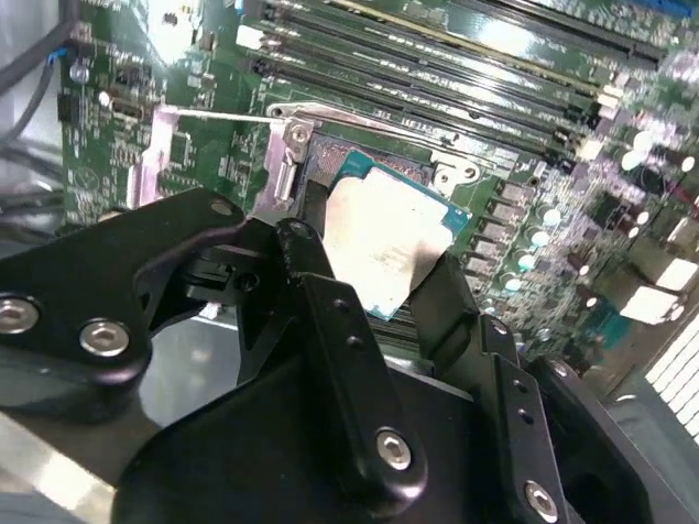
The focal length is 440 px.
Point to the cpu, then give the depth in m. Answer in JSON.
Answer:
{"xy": [383, 242], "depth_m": 0.147}

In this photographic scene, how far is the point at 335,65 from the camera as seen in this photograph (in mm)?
185

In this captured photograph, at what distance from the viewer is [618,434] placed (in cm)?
9.6

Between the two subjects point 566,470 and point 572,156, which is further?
point 572,156

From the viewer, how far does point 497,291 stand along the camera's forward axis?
0.242 meters

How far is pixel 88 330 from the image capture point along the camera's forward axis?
0.060 metres

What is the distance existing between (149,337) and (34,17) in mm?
207

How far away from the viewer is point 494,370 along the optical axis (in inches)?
3.78

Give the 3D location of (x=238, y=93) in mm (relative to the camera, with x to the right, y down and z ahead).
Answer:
(-50, -76, 193)

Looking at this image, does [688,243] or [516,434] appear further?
[688,243]

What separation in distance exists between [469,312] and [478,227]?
10.6 centimetres

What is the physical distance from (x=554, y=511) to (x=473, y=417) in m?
0.023

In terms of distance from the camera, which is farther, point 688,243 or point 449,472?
point 688,243

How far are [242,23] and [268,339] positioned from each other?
0.430ft

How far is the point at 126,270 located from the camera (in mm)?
73

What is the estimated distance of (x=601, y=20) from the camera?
0.579 ft

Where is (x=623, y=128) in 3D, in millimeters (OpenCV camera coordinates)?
(125, -61, 197)

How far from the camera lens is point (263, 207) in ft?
0.683
